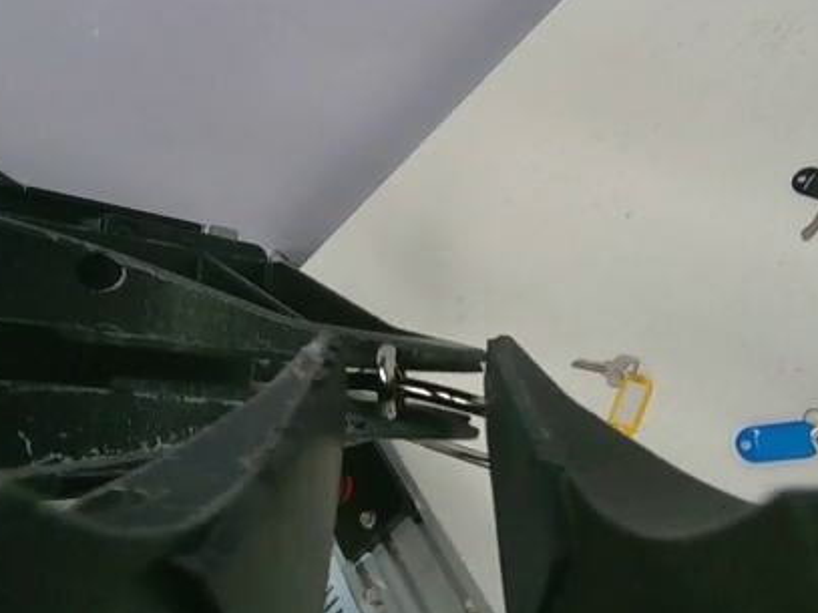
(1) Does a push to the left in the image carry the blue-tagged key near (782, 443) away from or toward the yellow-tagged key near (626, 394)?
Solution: Toward
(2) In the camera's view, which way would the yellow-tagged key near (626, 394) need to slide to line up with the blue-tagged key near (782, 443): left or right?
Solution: Right
